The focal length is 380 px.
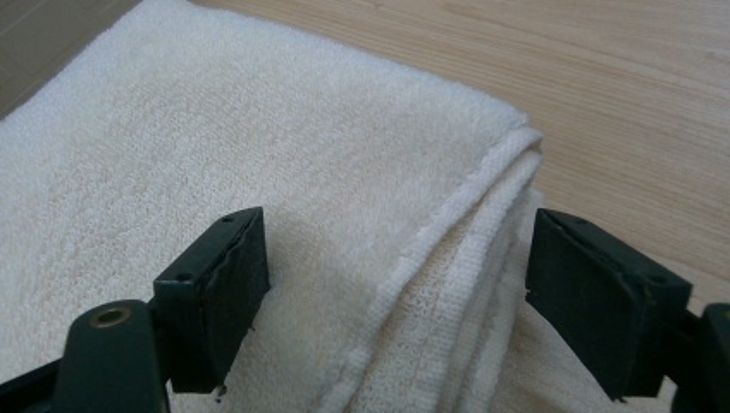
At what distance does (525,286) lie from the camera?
0.094 meters

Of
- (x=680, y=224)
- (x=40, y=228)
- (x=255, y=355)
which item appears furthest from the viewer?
(x=680, y=224)

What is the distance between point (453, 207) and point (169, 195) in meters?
0.075

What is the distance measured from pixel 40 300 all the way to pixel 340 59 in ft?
0.309

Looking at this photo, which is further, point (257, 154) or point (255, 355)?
point (257, 154)

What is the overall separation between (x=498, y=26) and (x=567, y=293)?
14.9cm

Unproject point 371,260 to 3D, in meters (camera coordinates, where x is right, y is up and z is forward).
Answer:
(0.002, -0.012, 0.085)

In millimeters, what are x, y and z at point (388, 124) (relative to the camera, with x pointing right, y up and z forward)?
(6, 21, 96)

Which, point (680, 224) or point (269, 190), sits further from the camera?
point (680, 224)

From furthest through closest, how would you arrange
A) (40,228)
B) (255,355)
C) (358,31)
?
1. (358,31)
2. (40,228)
3. (255,355)

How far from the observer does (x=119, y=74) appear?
11.1 centimetres

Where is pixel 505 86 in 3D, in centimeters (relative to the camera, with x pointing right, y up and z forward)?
(6.1, 5.2, 16.2)

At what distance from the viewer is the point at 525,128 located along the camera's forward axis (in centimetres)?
9.1

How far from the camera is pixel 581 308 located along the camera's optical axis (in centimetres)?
7.4

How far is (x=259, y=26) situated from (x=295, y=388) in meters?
0.103

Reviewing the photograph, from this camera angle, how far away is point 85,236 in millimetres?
97

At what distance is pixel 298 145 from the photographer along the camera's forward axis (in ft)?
0.332

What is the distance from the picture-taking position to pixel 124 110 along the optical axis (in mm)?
106

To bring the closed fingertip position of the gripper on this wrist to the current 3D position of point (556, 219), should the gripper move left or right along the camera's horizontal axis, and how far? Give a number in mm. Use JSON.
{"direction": "right", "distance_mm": 33}

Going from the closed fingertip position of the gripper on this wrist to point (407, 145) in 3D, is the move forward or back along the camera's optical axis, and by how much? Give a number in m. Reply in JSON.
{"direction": "back", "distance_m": 0.020}

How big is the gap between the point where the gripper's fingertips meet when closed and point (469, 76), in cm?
9.4

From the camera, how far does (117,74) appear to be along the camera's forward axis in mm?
111

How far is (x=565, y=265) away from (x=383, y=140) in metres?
0.050

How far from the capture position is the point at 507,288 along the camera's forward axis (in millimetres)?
90

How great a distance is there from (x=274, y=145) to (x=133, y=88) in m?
0.047

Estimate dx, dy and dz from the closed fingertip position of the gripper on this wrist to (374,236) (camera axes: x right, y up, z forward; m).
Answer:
(-0.006, -0.001, -0.025)

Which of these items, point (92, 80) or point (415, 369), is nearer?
point (415, 369)
